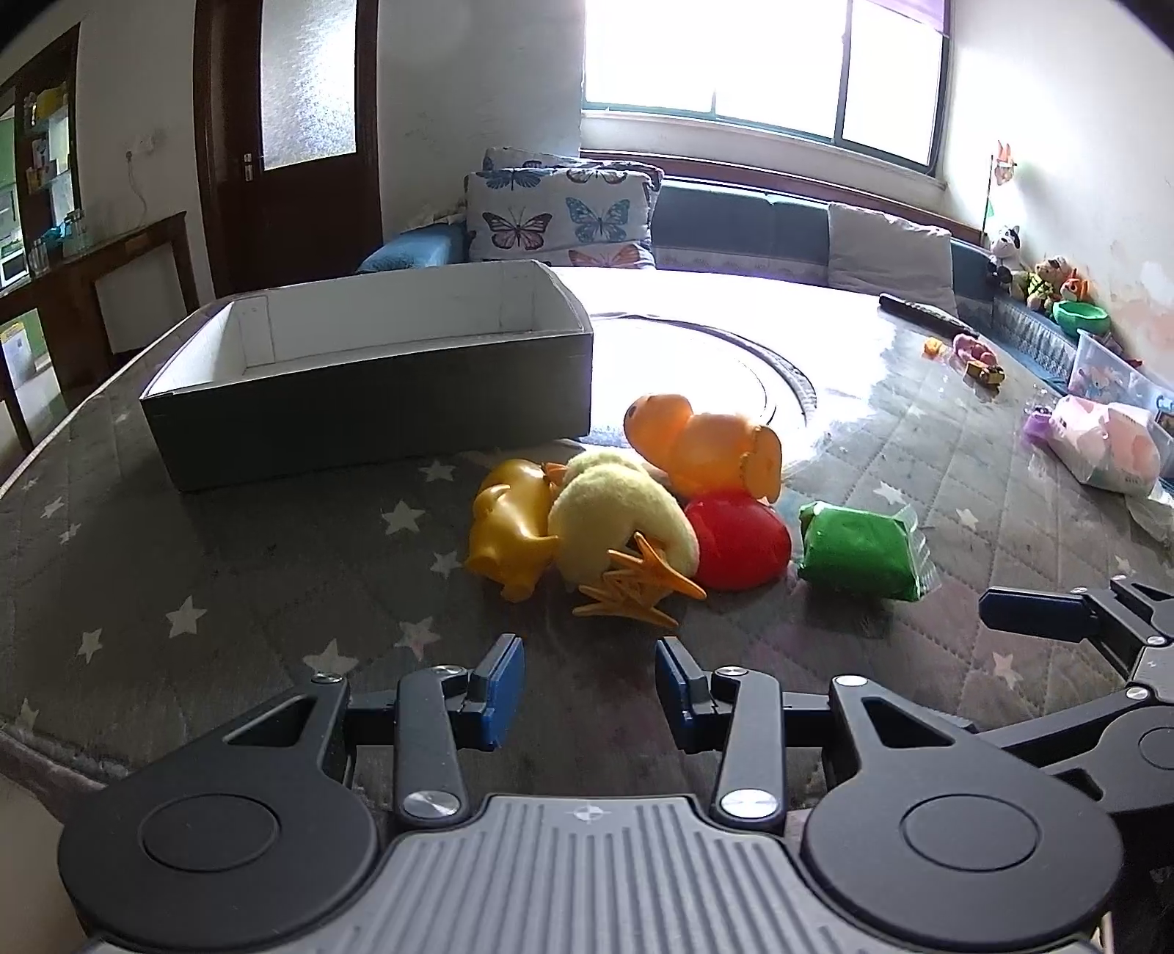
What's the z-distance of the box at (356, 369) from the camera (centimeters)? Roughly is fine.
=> The depth is 26 centimeters.
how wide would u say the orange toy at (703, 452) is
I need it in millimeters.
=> About 45 millimeters.
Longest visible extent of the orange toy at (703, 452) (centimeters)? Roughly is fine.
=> 9 centimeters.
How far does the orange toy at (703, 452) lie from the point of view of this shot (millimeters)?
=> About 268 millimeters.
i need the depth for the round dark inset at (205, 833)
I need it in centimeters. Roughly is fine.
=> Somewhere near 5 centimeters.
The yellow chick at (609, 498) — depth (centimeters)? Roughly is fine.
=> The yellow chick at (609, 498) sits about 21 centimeters away.
